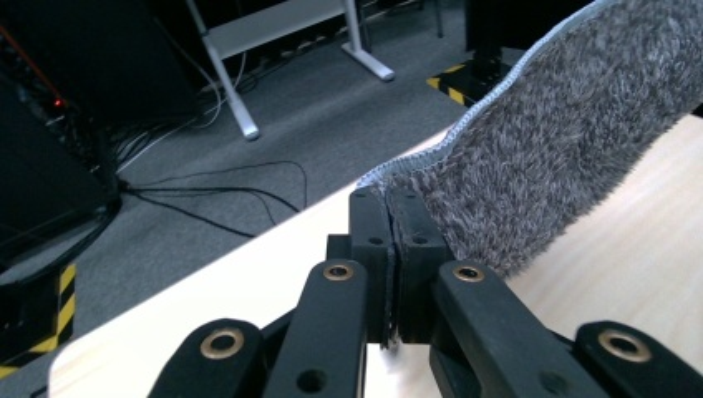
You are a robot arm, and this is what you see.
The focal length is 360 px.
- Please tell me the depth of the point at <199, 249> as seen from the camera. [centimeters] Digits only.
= 130
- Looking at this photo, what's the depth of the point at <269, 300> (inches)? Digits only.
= 15
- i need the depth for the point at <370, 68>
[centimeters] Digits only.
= 195
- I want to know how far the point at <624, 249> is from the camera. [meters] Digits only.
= 0.36
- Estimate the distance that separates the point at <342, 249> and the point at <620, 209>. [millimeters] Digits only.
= 418
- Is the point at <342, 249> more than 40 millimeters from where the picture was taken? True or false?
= true
